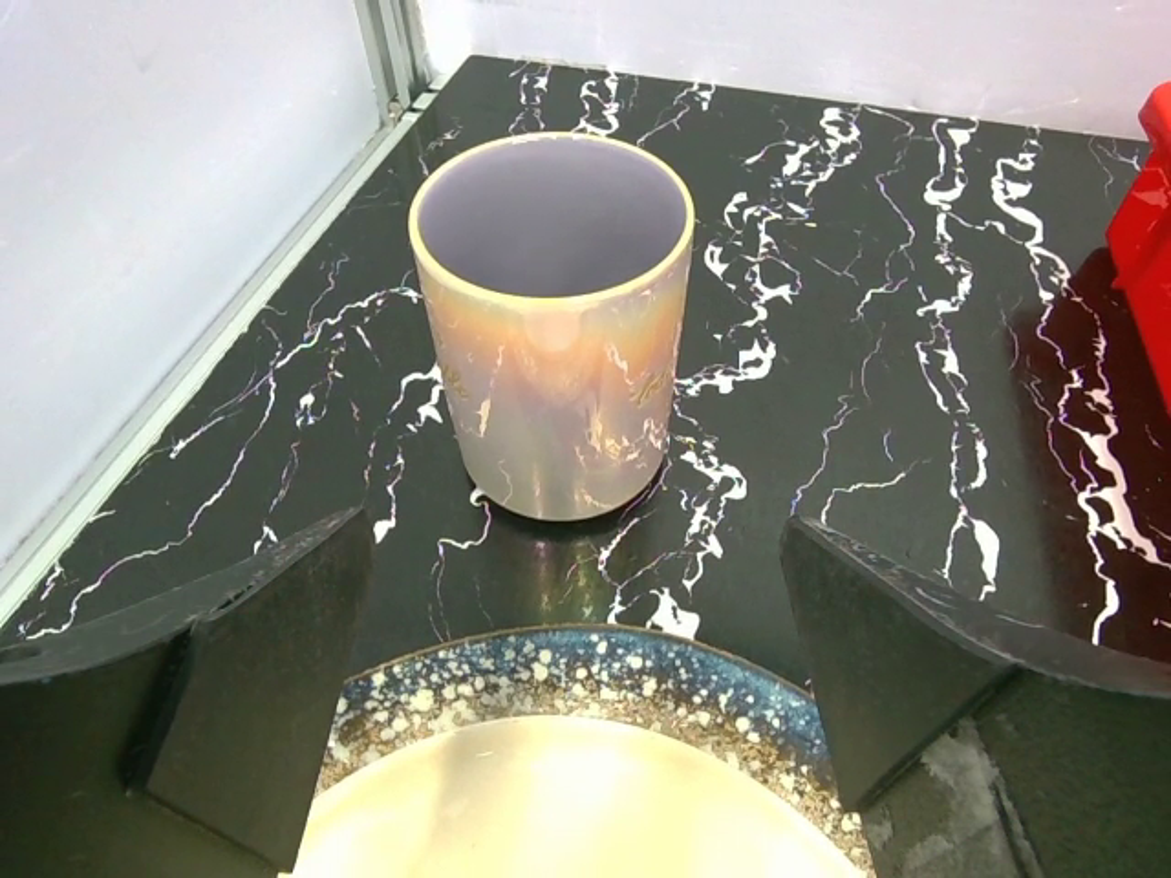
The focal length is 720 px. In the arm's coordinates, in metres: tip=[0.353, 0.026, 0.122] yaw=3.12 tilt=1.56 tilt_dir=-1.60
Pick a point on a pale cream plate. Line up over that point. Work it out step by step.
Pale cream plate: pixel (568, 796)
Where the gripper would land: (584, 706)
Error right in the picture ≈ -0.004 m
Error up in the picture ≈ -0.026 m
Picture right, in the arm's axes = (cos(yaw), sin(yaw)) = (cos(3.12), sin(3.12)) = (-1.000, 0.022)
Picture up, in the arm's axes = (-sin(yaw), cos(yaw)) = (-0.022, -1.000)
Move = error right × picture right + error up × picture up = -0.004 × (-1.000, 0.022) + (-0.026) × (-0.022, -1.000) = (0.005, 0.026) m
Goal = tip + move = (0.353, 0.026) + (0.005, 0.026) = (0.358, 0.052) m
Distance to move = √(0.005² + 0.026²) = 0.026 m
Already lined up (within 0.02 m)? 0.026 ≥ 0.02, so no
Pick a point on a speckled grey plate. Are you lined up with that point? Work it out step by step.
Speckled grey plate: pixel (665, 685)
Where the gripper would land: (584, 706)
Error right in the picture ≈ 0.026 m
Error up in the picture ≈ 0.005 m
Picture right, in the arm's axes = (cos(yaw), sin(yaw)) = (cos(3.12), sin(3.12)) = (-1.000, 0.022)
Picture up, in the arm's axes = (-sin(yaw), cos(yaw)) = (-0.022, -1.000)
Move = error right × picture right + error up × picture up = 0.026 × (-1.000, 0.022) + 0.005 × (-0.022, -1.000) = (-0.026, -0.004) m
Goal = tip + move = (0.353, 0.026) + (-0.026, -0.004) = (0.327, 0.022) m
Distance to move = √((-0.026)² + (-0.004)²) = 0.026 m
Lined up (within 0.02 m)? 0.026 ≥ 0.02, so no
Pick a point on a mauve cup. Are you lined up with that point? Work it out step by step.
Mauve cup: pixel (551, 238)
Where the gripper would land: (584, 706)
Error right in the picture ≈ -0.012 m
Error up in the picture ≈ 0.143 m
Picture right, in the arm's axes = (cos(yaw), sin(yaw)) = (cos(3.12), sin(3.12)) = (-1.000, 0.022)
Picture up, in the arm's axes = (-sin(yaw), cos(yaw)) = (-0.022, -1.000)
Move = error right × picture right + error up × picture up = -0.012 × (-1.000, 0.022) + 0.143 × (-0.022, -1.000) = (0.009, -0.143) m
Goal = tip + move = (0.353, 0.026) + (0.009, -0.143) = (0.362, -0.117) m
Distance to move = √(0.009² + (-0.143)²) = 0.143 m
Lined up (within 0.02 m)? 0.143 ≥ 0.02, so no
